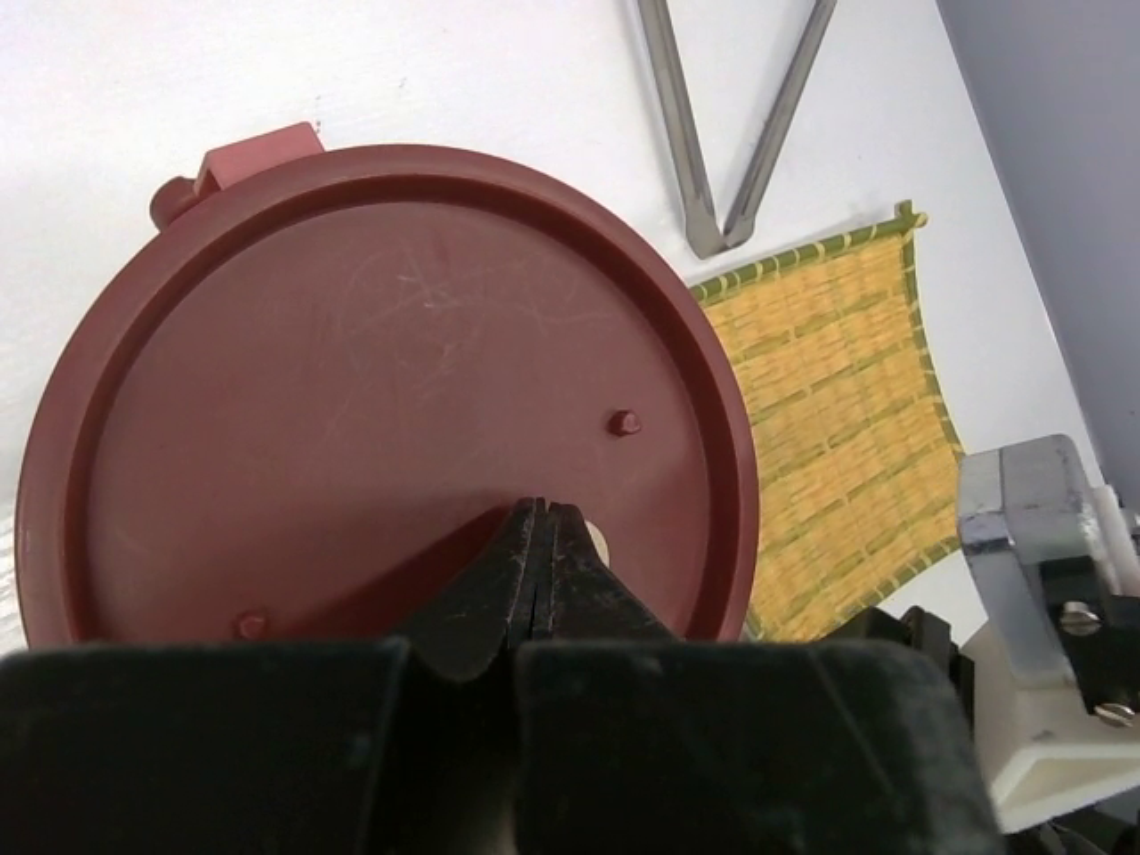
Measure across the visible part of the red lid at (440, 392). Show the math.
Real span ≈ 13.0 cm
Edges: (43, 397), (736, 389)
Span in pixels = √((736 - 43)² + (397 - 389)²) = 693 px
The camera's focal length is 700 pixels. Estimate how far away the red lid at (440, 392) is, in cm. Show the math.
Distance = focal length × real span / span in pixels = 700 × 13.0 / 693 = 13.1 cm
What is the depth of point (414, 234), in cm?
13.7
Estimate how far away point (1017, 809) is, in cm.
14.2
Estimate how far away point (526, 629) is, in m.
0.08
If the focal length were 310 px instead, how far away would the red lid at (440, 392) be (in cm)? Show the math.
Distance = focal length × real span / span in pixels = 310 × 13.0 / 693 = 5.8 cm
